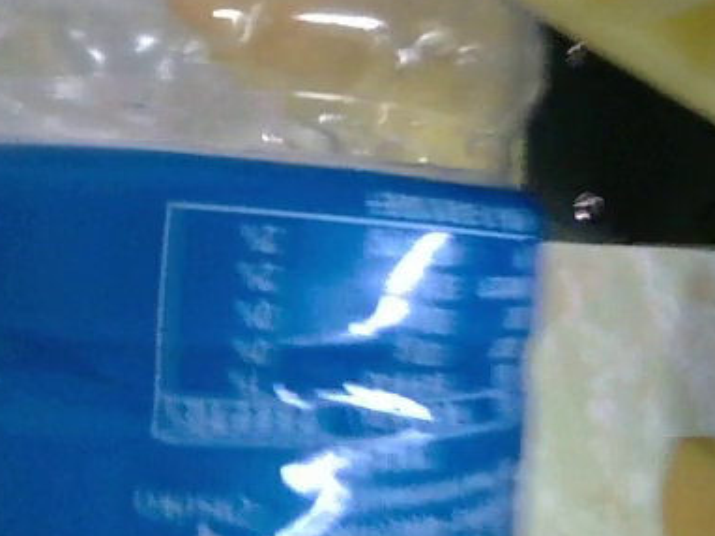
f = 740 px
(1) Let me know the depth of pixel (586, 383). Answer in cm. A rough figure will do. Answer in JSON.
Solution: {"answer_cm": 36}
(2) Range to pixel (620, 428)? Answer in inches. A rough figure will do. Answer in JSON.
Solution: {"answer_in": 14}
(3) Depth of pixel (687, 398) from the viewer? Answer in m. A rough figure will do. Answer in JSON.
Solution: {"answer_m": 0.41}
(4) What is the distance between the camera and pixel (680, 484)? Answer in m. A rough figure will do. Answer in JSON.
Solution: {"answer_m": 0.10}
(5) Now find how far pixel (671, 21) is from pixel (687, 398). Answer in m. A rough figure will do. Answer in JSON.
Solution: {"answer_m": 0.40}
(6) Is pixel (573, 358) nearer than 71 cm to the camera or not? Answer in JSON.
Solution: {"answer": true}
